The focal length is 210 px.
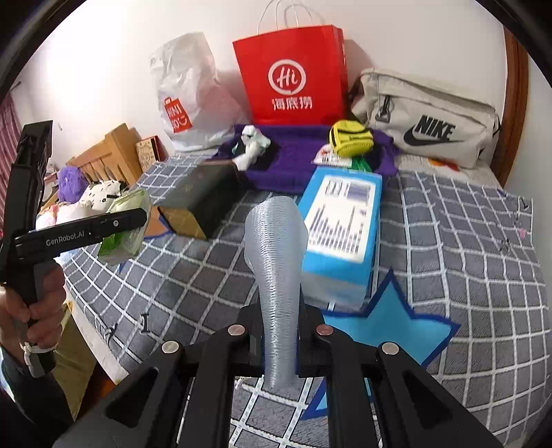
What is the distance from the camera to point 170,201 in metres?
0.27

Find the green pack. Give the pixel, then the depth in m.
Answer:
(132, 242), 0.165 m

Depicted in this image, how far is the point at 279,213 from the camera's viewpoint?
10.3cm

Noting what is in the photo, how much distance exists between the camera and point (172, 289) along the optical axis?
0.799 feet

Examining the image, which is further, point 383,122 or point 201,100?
point 201,100

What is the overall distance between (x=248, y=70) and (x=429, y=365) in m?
0.59

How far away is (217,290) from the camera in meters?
0.24

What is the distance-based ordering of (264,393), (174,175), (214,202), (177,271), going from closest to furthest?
(264,393)
(177,271)
(214,202)
(174,175)

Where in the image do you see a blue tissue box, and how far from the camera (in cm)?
(342,221), 20.1 cm

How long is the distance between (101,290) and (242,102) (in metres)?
0.56

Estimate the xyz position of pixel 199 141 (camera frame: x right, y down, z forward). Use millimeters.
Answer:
(-212, -246, 492)

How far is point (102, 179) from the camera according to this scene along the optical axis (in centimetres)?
108.6

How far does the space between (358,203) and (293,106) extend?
0.33m

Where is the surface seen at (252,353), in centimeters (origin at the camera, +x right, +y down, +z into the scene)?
(-1.1, 4.5, 7.1)

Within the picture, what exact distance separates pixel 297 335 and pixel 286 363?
1.4 centimetres

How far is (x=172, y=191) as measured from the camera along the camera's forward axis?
289 millimetres

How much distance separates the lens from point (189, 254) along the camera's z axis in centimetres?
28.1

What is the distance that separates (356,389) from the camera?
4.6 cm

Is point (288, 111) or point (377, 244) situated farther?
point (288, 111)
